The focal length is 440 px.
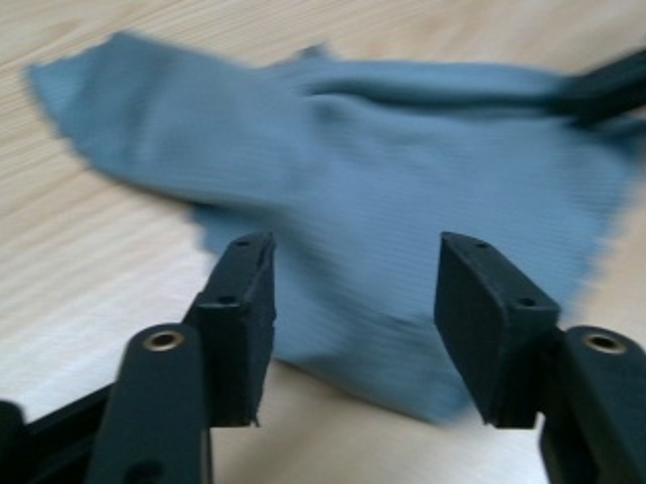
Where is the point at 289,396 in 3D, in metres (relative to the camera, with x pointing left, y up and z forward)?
(0.011, -0.049, 0.140)

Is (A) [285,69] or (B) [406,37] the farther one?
(B) [406,37]

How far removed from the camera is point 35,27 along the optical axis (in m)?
0.221

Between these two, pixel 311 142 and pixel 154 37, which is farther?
pixel 154 37

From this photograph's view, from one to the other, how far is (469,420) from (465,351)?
67 mm

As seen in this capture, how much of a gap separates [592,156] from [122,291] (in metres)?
0.221

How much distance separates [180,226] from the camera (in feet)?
0.552

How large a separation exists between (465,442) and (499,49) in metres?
0.221

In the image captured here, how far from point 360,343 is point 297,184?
0.069 meters

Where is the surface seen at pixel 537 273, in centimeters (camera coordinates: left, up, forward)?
(-8.6, -1.3, 17.6)

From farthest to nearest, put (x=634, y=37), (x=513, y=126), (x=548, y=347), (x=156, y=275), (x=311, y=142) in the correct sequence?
(x=634, y=37) > (x=513, y=126) > (x=311, y=142) > (x=156, y=275) > (x=548, y=347)

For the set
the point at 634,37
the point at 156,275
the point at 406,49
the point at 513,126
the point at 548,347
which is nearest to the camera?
the point at 548,347

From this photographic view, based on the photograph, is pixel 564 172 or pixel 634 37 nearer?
pixel 564 172

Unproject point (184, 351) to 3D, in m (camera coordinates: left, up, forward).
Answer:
(0.021, -0.017, 0.066)

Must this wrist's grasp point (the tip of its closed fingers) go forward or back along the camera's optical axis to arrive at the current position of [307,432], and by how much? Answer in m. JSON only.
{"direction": "forward", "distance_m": 0.021}

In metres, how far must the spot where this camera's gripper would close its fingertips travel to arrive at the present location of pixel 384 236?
0.066

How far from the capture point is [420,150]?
205 mm

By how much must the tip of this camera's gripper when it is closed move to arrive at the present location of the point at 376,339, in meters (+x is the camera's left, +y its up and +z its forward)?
(-0.011, -0.027, 0.039)

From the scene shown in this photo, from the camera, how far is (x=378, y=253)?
0.566ft

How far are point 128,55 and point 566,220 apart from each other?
214 millimetres

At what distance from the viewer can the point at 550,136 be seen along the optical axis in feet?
0.726

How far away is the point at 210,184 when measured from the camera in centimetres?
17.3

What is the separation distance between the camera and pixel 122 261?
0.158m

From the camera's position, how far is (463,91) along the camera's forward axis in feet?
0.714

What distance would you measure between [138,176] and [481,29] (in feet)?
0.719

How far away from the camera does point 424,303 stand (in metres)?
0.163

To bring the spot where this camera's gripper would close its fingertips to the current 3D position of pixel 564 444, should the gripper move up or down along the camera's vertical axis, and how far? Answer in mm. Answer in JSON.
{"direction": "down", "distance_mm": 23}
